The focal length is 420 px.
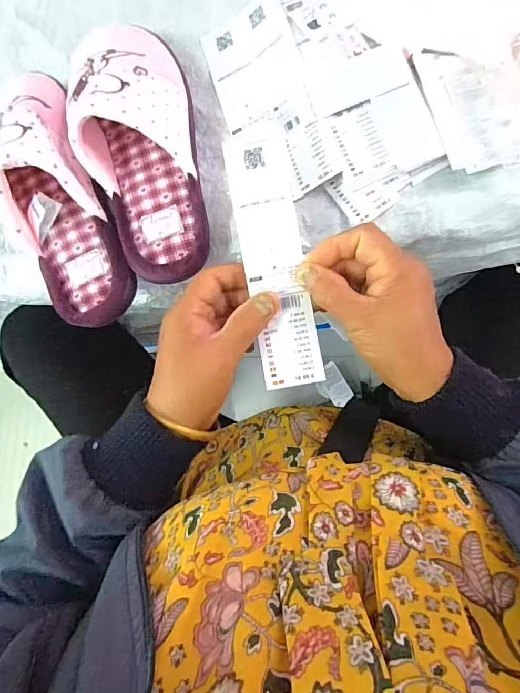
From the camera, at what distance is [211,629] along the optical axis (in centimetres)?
17.9

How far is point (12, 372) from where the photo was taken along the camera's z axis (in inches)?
19.11

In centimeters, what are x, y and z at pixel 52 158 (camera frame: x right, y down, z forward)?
(-16.7, -15.1, 33.8)

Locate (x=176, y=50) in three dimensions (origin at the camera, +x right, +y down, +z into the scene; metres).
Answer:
(-0.080, -0.285, 0.407)

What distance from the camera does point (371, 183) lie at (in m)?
0.352

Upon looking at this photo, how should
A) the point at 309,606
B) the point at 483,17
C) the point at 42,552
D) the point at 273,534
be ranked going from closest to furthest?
the point at 309,606 → the point at 273,534 → the point at 42,552 → the point at 483,17

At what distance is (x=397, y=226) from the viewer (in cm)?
36.2

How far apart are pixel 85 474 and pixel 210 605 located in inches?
5.61

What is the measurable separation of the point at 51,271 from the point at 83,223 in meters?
0.053

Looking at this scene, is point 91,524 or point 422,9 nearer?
point 91,524

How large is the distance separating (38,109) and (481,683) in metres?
0.469

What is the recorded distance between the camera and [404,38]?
359mm

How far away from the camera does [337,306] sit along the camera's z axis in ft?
0.960

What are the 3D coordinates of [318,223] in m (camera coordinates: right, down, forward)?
(0.052, -0.108, 0.369)

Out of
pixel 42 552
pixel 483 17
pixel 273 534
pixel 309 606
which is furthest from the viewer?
pixel 483 17

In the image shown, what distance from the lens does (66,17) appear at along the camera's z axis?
16.79 inches

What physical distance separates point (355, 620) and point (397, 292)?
0.193 meters

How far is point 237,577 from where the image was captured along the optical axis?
0.200m

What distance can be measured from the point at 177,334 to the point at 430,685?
23.0 cm

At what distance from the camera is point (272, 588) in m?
0.193

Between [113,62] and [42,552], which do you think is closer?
[42,552]

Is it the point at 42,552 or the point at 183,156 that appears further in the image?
the point at 183,156

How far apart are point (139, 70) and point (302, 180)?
162 millimetres
